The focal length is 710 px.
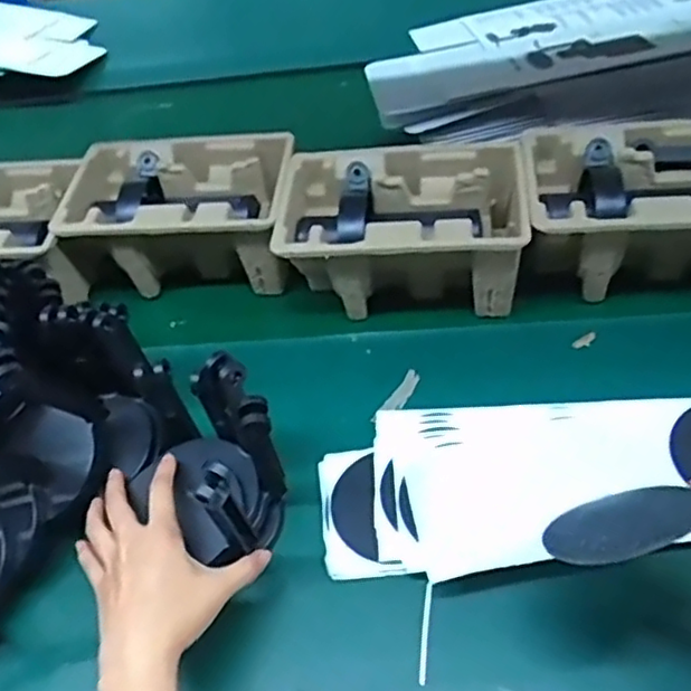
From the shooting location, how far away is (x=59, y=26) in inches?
44.69

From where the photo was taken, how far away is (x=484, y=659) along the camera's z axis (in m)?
0.482

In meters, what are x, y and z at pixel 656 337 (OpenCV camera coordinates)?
(0.277, -0.007, 0.630)

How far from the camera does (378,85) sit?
30.62 inches

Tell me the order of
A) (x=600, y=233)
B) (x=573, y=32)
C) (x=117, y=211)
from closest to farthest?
(x=600, y=233)
(x=117, y=211)
(x=573, y=32)

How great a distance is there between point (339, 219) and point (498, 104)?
236 mm

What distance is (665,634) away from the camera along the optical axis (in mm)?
479

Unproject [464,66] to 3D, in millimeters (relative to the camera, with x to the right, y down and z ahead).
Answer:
(130, -304, 773)

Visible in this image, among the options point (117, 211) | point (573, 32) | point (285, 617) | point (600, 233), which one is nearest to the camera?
point (285, 617)

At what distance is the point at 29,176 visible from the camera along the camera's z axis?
77.6 centimetres

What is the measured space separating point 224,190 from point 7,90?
0.560 metres

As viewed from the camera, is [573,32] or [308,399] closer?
[308,399]

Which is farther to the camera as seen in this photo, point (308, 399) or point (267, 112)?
point (267, 112)

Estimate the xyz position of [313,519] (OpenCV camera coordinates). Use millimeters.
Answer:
(-25, 139, 566)

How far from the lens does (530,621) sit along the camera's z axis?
0.489m

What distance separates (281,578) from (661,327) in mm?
396

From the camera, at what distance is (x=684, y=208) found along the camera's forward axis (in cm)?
58.4

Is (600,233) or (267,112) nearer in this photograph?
(600,233)

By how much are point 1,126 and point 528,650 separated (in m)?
1.108

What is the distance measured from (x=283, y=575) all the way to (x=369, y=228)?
0.302 meters

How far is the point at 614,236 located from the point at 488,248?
10.9 cm

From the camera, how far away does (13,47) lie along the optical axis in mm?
1088

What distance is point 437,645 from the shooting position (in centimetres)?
48.7
